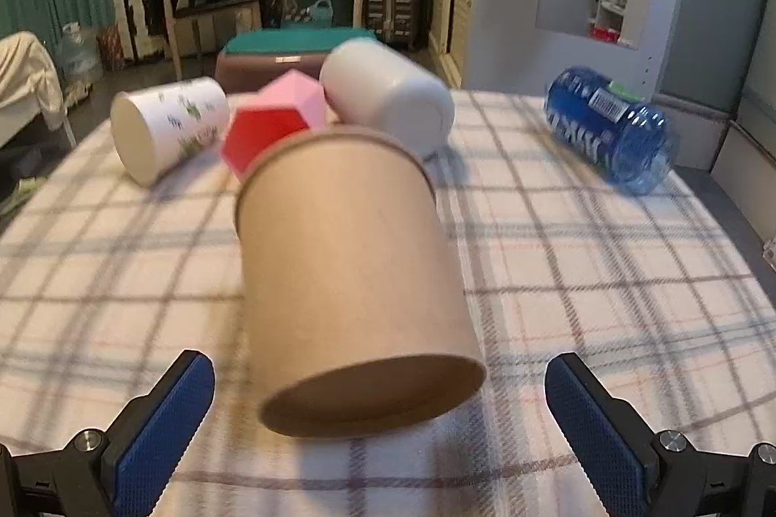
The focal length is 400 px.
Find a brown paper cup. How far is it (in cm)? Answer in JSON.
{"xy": [362, 340], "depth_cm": 10.0}
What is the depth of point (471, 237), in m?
0.228
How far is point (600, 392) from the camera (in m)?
0.081
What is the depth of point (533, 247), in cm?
22.2
